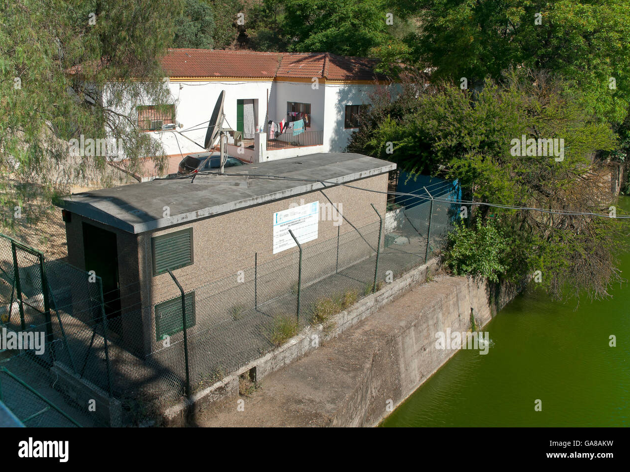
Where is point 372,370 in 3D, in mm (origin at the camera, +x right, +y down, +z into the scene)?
(1087, 2517, 9553)

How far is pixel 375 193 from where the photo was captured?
1330cm

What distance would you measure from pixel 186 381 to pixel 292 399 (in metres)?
1.74

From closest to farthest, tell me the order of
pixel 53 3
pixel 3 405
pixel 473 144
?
1. pixel 3 405
2. pixel 53 3
3. pixel 473 144

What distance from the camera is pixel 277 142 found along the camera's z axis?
81.0 feet

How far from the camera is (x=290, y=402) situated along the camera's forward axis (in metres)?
8.06

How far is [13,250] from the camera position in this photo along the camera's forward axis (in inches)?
319

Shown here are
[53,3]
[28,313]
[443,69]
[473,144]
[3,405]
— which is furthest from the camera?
[443,69]

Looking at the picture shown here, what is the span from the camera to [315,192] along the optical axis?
1120cm

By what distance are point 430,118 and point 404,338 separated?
7.39 metres

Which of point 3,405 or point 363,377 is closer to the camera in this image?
point 3,405

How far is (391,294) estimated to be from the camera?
11927mm

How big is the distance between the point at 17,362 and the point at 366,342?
20.2 feet

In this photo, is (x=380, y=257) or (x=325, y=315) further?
(x=380, y=257)

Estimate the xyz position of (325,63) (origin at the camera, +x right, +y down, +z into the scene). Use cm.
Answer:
(51, -841, 2486)

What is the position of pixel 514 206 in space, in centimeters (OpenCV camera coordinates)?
(522, -77, 1334)

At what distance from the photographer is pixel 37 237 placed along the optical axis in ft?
44.9

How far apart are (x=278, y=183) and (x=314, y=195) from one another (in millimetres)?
958

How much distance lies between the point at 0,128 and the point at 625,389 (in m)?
14.3

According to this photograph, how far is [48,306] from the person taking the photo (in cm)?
791

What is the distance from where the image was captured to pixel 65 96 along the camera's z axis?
11.8 meters

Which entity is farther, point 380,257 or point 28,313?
point 380,257

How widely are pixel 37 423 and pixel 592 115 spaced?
19.3 meters
